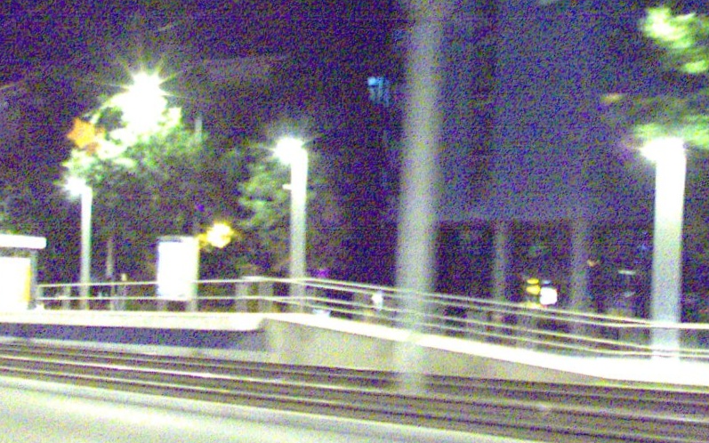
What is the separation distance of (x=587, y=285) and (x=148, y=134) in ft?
76.3

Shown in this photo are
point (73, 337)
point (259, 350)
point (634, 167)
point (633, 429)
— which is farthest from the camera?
point (634, 167)

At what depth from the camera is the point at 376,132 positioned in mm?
78317

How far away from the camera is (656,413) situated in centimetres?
1116

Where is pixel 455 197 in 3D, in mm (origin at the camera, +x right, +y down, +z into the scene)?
(5832, -1262, 50914)

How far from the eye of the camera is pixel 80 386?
14.8 m

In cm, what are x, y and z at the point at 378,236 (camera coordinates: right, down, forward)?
(222, 134, 7885)

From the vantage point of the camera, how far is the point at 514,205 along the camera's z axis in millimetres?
48028

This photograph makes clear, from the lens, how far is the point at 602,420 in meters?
9.91

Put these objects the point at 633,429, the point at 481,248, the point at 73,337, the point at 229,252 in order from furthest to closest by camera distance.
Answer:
the point at 481,248 → the point at 229,252 → the point at 73,337 → the point at 633,429

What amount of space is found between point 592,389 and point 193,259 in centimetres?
1548

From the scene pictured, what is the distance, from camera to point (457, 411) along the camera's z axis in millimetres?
11306

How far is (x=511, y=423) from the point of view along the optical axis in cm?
1045

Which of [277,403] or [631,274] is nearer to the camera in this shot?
[277,403]

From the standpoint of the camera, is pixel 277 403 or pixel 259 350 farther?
pixel 259 350

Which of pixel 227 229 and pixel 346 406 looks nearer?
pixel 346 406

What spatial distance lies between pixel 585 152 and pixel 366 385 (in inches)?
1284

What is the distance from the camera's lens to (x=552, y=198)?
1822 inches

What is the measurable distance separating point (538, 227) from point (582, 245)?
18.5 ft

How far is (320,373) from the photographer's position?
18058 millimetres

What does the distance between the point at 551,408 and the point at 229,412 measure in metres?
4.46

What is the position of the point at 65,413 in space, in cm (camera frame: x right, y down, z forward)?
(-369, 238, 1128)

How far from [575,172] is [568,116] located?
9.35ft
